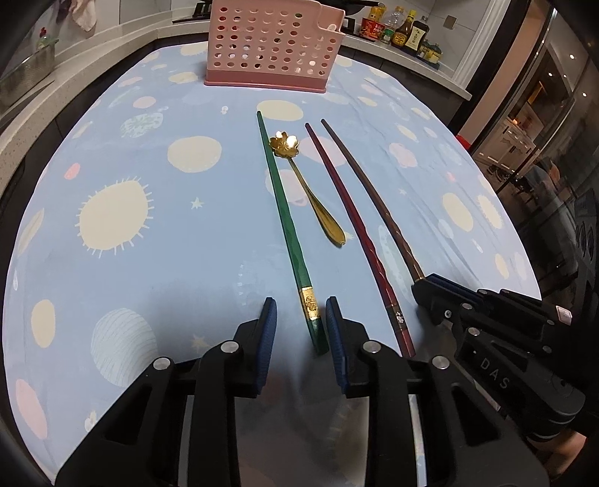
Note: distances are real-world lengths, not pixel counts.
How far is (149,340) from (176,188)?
108 millimetres

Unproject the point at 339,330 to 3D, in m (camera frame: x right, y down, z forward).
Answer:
(0.017, 0.037, 0.092)

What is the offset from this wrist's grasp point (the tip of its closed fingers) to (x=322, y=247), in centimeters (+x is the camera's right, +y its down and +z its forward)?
(1.5, -3.2, 2.4)

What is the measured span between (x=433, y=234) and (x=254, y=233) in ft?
0.53

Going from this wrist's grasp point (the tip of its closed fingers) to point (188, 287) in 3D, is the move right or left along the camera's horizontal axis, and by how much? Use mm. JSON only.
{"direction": "left", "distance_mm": 64}

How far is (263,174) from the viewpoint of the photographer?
0.18 meters

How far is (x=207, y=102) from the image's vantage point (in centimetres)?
22.0

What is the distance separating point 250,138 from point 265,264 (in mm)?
128

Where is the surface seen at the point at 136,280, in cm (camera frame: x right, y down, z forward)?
(-9.9, 2.3, 11.3)

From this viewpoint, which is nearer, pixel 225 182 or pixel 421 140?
pixel 225 182

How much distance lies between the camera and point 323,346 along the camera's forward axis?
0.395ft

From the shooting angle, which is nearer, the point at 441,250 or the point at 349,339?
the point at 349,339

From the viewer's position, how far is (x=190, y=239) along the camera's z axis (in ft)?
0.44

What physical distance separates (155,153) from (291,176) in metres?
0.12

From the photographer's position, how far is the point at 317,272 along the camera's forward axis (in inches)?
5.68

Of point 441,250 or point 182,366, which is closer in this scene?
point 182,366

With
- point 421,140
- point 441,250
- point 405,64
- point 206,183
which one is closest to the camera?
point 206,183

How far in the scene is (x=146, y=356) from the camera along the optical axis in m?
0.09

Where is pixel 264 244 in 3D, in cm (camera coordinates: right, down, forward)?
(-2.2, 0.1, 14.6)

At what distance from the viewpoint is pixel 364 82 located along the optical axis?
382 millimetres

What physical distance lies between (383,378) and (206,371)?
2.26 inches

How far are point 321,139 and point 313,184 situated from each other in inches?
2.74

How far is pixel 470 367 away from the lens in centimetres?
8.0

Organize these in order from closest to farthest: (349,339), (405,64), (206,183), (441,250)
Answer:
1. (349,339)
2. (206,183)
3. (441,250)
4. (405,64)

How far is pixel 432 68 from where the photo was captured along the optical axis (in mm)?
731

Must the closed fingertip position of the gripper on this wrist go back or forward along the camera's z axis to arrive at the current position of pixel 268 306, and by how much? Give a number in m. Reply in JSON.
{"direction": "back", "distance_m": 0.018}

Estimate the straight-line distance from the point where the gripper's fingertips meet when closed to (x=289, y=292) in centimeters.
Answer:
0.9
